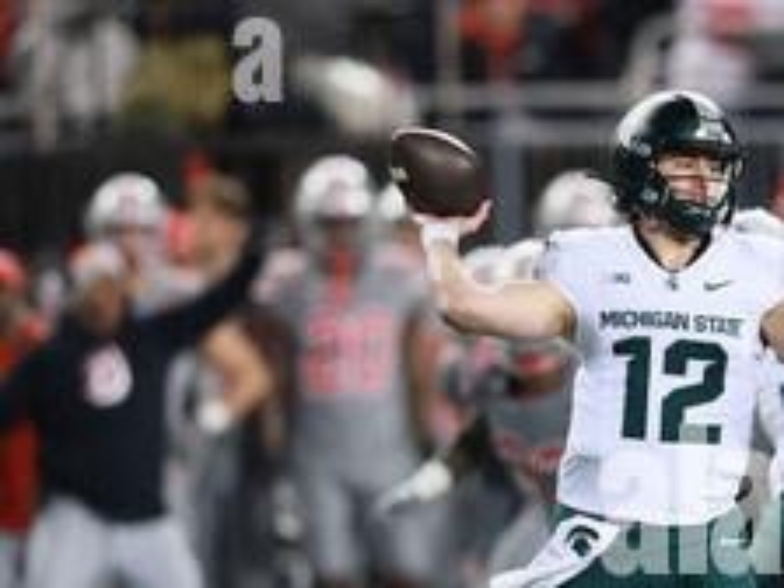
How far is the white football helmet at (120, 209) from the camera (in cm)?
2000.0
